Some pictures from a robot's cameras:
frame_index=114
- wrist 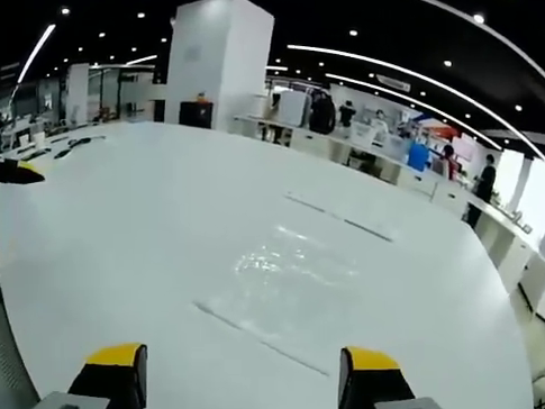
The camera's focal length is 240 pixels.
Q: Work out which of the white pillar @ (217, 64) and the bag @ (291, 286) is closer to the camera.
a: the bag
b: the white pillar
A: a
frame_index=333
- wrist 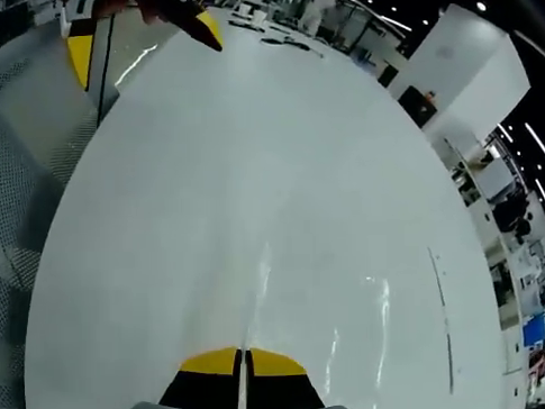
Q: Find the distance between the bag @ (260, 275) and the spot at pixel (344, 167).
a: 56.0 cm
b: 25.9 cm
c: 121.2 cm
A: b
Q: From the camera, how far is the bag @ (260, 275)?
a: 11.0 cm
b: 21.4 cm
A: b
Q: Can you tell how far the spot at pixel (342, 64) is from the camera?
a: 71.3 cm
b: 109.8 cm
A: b
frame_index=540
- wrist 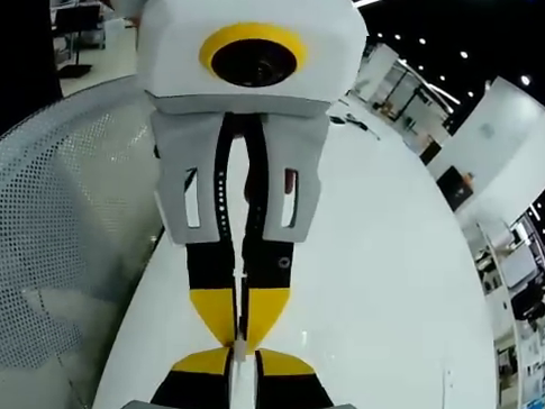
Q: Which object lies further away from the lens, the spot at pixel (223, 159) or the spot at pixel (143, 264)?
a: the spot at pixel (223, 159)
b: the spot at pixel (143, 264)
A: b
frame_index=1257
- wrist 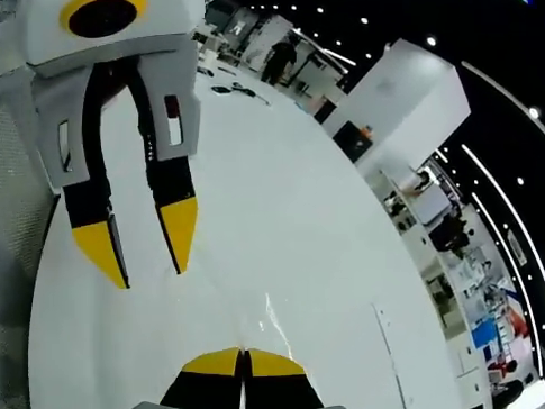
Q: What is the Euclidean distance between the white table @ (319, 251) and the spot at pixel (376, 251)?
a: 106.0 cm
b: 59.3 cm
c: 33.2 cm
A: c
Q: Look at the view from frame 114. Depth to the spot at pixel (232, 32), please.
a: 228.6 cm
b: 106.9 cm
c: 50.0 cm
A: a
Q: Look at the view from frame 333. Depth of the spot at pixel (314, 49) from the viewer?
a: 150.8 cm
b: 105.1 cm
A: b
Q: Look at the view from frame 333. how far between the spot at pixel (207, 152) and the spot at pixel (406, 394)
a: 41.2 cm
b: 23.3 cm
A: a
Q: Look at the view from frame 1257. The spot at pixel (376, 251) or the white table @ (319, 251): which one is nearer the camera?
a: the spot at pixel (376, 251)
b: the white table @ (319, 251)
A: b
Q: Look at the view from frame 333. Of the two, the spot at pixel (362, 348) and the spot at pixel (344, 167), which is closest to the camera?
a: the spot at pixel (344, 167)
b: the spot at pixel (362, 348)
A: b
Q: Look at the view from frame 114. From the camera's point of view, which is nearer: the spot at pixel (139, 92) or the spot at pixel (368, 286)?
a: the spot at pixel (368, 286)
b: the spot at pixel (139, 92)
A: a
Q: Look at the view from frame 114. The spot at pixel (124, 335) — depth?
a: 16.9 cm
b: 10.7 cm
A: a
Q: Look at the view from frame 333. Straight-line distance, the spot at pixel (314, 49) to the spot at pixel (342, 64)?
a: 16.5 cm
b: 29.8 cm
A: a
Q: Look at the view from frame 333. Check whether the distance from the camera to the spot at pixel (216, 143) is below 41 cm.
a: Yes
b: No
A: a
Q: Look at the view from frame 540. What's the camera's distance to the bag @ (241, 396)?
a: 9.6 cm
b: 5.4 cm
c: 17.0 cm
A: c
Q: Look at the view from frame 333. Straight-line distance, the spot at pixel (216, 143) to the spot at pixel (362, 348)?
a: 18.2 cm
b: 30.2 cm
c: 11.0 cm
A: b
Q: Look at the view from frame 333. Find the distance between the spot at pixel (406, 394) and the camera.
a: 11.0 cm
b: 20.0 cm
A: b
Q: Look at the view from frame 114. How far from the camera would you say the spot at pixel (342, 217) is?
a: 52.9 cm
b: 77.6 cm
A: a
